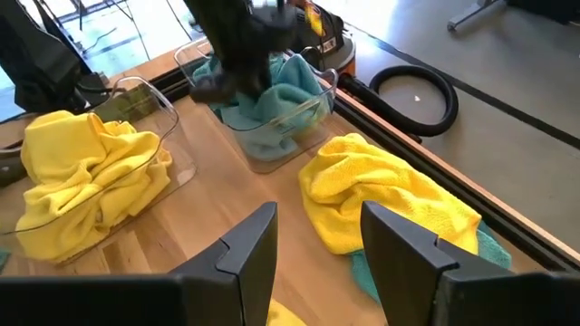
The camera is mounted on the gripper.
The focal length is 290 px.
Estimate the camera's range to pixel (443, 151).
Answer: 1.48 metres.
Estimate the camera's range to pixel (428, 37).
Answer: 2.14 metres.
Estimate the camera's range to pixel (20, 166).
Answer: 0.47 metres.
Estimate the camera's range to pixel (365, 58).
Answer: 2.05 metres.
